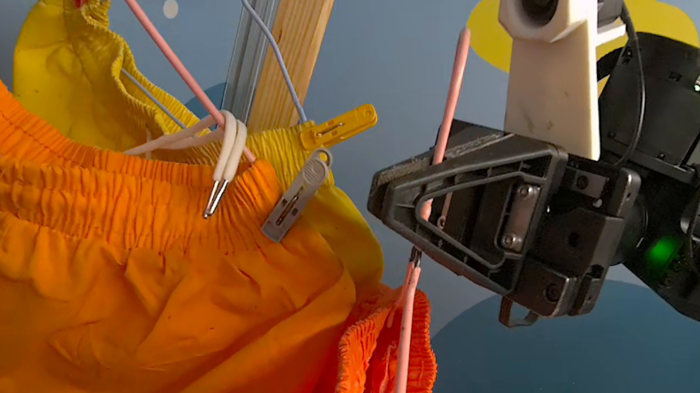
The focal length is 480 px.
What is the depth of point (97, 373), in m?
0.303
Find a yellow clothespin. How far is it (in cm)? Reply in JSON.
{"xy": [353, 122], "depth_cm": 33.4}
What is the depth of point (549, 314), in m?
0.207
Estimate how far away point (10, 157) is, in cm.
23.5
